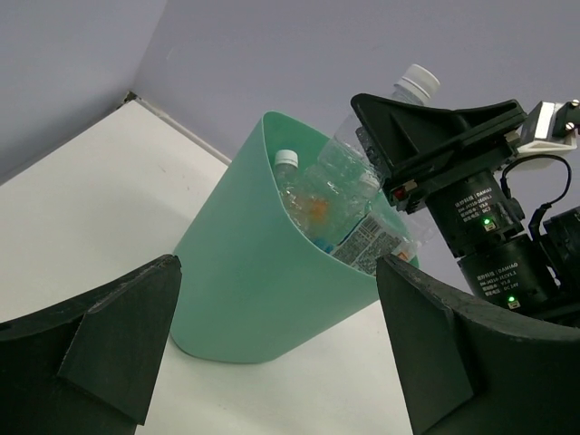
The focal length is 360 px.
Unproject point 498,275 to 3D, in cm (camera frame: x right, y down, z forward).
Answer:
(15.1, 3.8, 25.6)

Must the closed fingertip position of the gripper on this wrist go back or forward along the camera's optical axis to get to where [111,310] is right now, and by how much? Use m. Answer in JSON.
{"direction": "back", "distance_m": 0.056}

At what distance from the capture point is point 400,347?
12.2 cm

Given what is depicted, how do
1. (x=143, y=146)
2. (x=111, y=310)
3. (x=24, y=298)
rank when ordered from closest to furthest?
1. (x=111, y=310)
2. (x=24, y=298)
3. (x=143, y=146)

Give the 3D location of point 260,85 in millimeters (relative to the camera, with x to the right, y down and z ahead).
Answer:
(-62, -264, 682)

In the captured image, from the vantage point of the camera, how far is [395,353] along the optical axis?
128 mm

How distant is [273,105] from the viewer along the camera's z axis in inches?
27.62

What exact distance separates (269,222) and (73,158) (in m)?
0.367

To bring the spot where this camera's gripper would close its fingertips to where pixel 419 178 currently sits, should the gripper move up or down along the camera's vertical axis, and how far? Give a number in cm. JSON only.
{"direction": "up", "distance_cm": 4.9}

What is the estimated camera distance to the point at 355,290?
1.091 feet

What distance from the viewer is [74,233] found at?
0.443 metres

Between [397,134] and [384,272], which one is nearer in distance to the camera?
[384,272]

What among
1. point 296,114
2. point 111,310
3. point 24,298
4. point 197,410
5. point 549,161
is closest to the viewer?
point 111,310

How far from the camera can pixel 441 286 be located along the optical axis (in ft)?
0.343

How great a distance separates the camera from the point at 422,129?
26.2 cm

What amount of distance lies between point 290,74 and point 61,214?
0.450m

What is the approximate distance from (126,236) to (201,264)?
15.1 cm

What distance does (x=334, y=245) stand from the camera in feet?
1.169

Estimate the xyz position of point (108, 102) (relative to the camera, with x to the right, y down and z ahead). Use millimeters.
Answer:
(-341, -221, 649)

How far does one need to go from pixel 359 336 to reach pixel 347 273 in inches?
16.31

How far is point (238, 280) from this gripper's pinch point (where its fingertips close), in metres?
0.214

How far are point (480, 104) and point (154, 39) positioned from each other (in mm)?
617

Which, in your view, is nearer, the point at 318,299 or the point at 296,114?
the point at 318,299

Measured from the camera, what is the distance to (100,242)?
1.502ft

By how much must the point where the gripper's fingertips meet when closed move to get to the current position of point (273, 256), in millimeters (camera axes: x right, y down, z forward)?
(-11, 14, 169)

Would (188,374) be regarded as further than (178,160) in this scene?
No

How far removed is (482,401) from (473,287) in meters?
0.228
